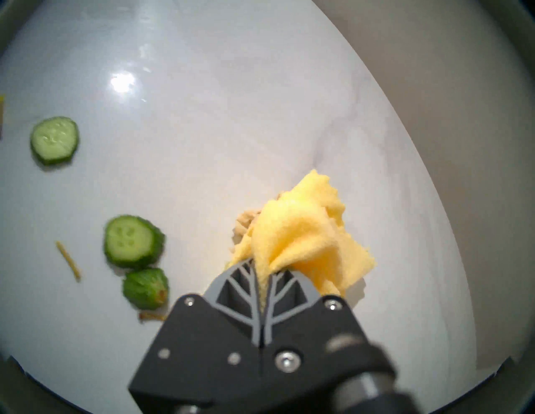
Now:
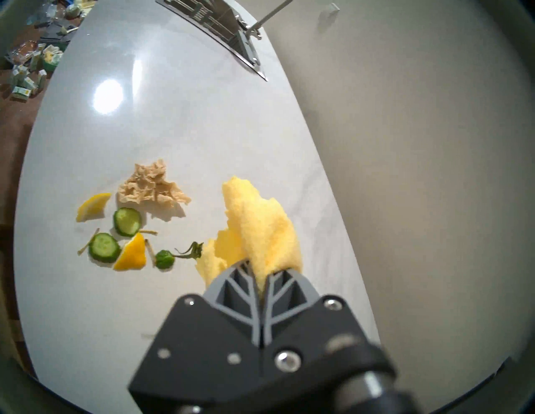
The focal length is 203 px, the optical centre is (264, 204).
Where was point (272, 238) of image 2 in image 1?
moved
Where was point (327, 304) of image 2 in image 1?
on the gripper
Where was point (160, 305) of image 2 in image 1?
[97, 286]
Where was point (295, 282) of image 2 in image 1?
on the gripper
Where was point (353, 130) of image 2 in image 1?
[393, 23]
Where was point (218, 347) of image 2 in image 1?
on the gripper
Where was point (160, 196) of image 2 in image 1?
moved
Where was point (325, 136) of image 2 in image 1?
[361, 37]
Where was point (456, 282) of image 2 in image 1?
out of view
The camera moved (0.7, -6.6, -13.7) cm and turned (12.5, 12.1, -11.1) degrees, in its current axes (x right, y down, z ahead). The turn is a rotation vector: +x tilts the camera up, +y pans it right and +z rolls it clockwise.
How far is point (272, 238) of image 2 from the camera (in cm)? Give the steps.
Match in image 1: it moved, so can't triangulate
Estimated depth ≈ 10.3 cm
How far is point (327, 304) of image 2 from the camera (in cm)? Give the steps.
Match in image 1: it moves with the camera, so can't triangulate
Estimated depth ≈ 7.0 cm
